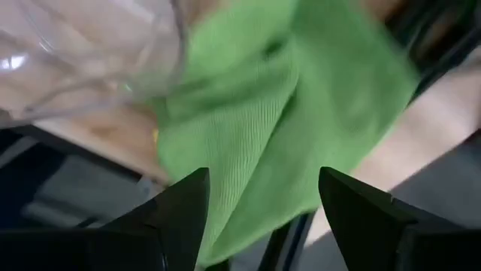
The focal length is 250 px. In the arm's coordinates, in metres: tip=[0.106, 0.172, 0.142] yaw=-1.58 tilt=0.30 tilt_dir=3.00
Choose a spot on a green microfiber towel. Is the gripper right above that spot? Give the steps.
Green microfiber towel: at (279, 93)
Spot straight below the gripper: (263, 68)
Gap right in the picture: about 0.015 m
Gap up in the picture: about -0.017 m
Picture right, in the arm's axes = (cos(yaw), sin(yaw)) = (cos(-1.58), sin(-1.58)) = (-0.009, -1.000)
Picture up, in the arm's axes = (-sin(yaw), cos(yaw)) = (1.000, -0.009)
Move = gap right * picture right + gap up * picture up = 0.015 * (-0.009, -1.000) + (-0.017) * (1.000, -0.009) = (-0.017, -0.015) m
Goal = tip + move = (0.106, 0.172) + (-0.017, -0.015) = (0.089, 0.157) m
Length of the move = sqrt((-0.017)^2 + (-0.015)^2) = 0.023 m
Lined up (within 0.02 m)? 0.023 >= 0.02, so no
